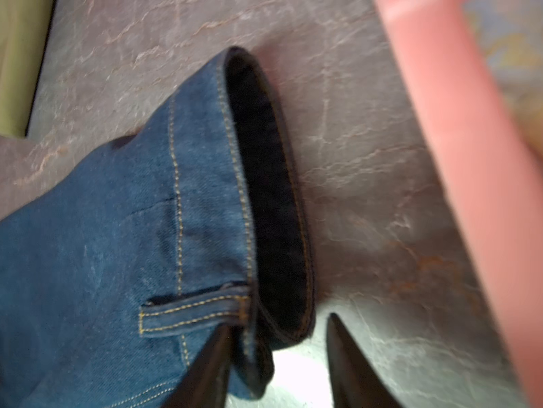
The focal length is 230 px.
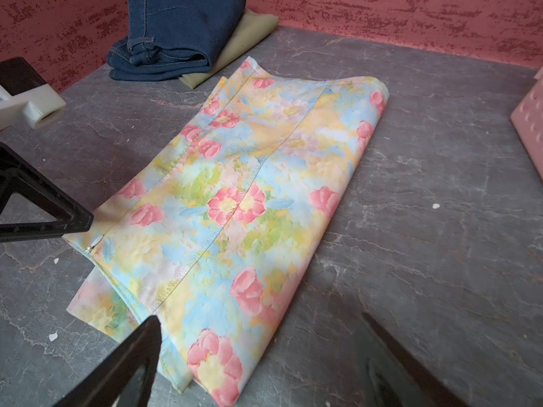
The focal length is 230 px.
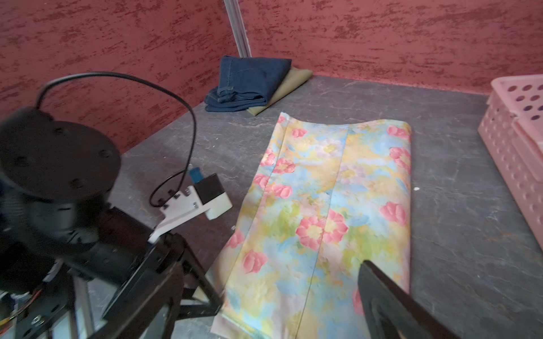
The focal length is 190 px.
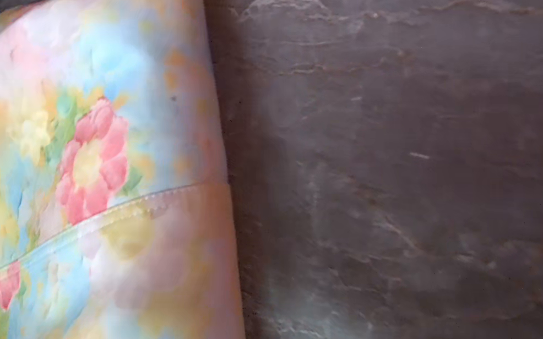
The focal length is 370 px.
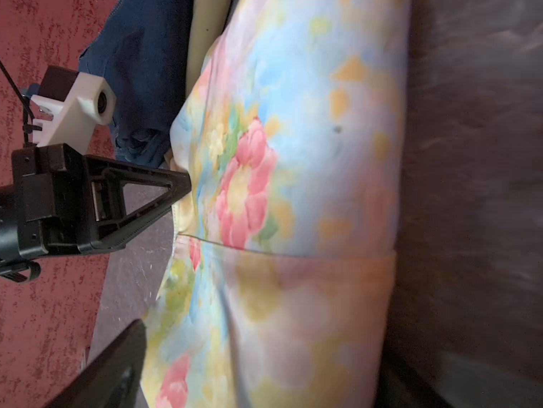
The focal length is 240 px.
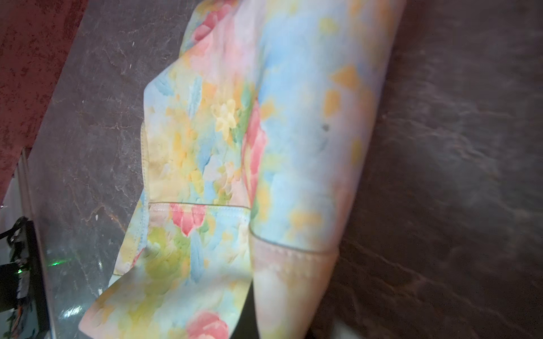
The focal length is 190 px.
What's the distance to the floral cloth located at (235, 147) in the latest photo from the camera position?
11.5 cm

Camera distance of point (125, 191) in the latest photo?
21.2 cm

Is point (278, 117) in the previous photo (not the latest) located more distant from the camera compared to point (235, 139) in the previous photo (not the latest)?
no

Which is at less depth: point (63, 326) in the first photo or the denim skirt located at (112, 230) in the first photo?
the denim skirt located at (112, 230) in the first photo

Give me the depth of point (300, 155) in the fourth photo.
16.9 cm

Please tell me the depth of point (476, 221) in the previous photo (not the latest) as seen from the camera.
8.2 cm

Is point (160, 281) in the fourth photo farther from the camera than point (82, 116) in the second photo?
no

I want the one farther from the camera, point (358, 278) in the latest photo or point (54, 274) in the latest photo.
point (54, 274) in the latest photo

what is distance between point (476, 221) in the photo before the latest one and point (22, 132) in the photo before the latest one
59.1 cm

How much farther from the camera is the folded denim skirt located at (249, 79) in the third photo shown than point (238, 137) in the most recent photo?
42.8 cm

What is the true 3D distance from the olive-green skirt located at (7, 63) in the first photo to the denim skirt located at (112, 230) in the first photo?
34.1 cm

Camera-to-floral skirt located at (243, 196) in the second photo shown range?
25.0 cm

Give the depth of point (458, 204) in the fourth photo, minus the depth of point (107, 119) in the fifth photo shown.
-5.8 cm

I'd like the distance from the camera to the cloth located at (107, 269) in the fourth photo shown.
12.1 cm

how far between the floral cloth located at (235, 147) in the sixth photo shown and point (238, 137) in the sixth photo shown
0.6 cm

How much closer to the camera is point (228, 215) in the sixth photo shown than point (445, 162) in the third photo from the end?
3.9 cm

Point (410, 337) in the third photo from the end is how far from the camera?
14.4 cm

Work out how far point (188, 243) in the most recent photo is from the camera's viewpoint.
13.0 cm

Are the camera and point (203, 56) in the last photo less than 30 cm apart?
yes

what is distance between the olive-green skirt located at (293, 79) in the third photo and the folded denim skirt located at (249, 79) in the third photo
13.5 cm

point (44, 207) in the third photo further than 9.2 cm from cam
yes

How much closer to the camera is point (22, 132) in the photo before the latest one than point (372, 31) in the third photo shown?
9.9 cm

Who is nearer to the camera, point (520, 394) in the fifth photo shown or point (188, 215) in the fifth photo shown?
point (520, 394) in the fifth photo shown

